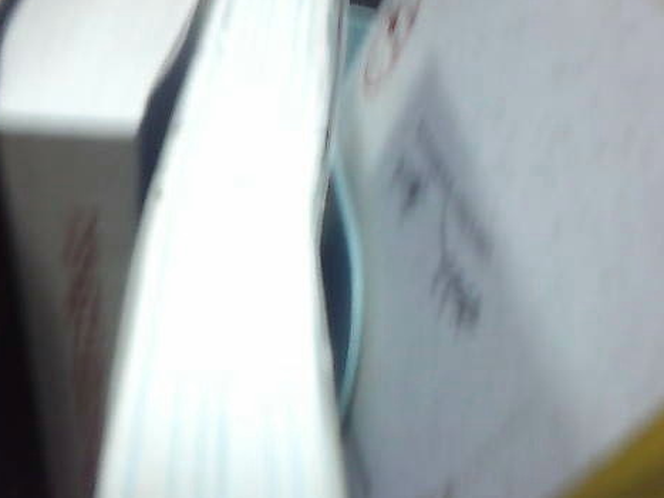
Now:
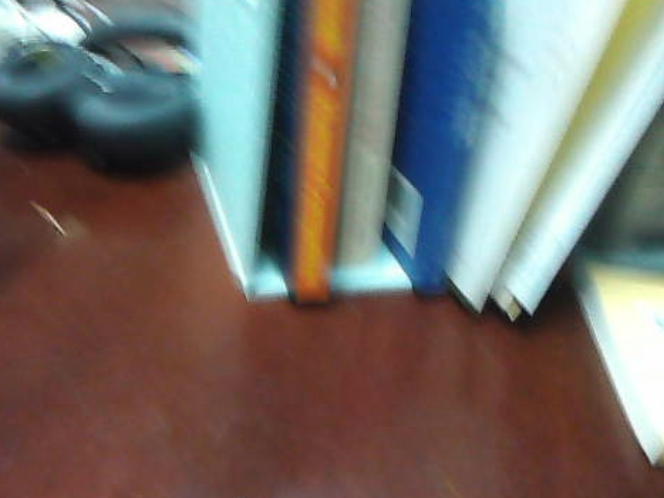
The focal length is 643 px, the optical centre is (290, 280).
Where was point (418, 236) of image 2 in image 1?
out of view
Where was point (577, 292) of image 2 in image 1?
out of view
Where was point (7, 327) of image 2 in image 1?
out of view
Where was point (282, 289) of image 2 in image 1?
out of view
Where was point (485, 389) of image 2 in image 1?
out of view
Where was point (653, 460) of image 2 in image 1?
out of view
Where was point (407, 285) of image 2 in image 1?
out of view
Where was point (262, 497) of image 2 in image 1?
out of view
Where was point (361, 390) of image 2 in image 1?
out of view
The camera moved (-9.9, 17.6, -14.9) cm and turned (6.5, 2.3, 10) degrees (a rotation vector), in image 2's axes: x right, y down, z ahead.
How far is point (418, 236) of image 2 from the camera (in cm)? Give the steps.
Same point in image 1: out of view, so can't triangulate
Depth by eye: about 35.8 cm
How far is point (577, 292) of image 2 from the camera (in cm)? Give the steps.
Same point in image 1: out of view, so can't triangulate
Depth by eye: about 37.7 cm
